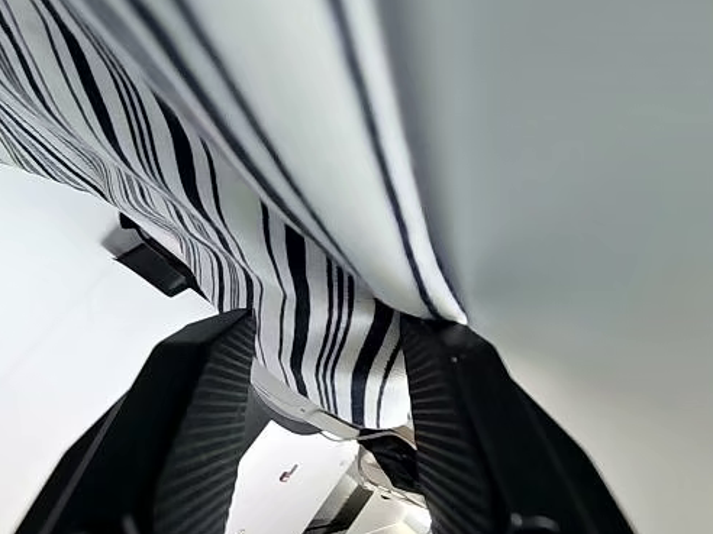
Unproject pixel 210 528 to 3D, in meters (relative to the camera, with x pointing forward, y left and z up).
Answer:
(0.070, 0.025, -0.044)

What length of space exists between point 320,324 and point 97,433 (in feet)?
0.217

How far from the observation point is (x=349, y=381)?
0.124 metres

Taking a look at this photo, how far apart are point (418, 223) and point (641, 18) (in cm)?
4.0

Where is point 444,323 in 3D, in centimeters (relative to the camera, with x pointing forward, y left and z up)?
(8.6, -1.7, -1.1)

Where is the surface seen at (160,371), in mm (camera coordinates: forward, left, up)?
(68, 31, -17)

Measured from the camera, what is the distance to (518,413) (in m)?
0.063

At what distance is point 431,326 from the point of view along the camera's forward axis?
87 mm

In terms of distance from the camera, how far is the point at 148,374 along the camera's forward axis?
0.224ft

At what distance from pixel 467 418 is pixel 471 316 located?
0.089 feet

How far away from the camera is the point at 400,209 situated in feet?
0.248

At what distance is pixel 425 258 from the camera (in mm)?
80

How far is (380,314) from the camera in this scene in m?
0.103

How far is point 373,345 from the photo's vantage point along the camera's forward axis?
11.1cm

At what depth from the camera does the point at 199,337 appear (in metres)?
0.075
